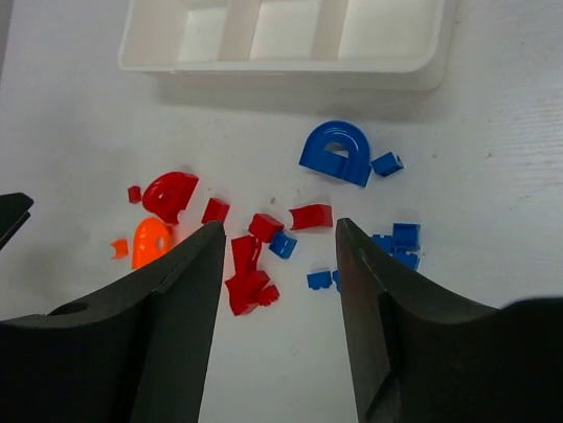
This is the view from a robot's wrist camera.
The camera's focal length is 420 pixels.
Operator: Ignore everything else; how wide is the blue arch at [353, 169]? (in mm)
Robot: around 47 mm
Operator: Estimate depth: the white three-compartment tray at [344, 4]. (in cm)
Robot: around 30.8 cm
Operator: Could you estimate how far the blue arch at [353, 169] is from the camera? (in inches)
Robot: around 11.3 in
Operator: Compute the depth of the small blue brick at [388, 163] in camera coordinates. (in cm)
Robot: around 26.9 cm
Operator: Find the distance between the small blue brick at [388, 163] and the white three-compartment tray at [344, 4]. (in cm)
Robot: around 12.8 cm
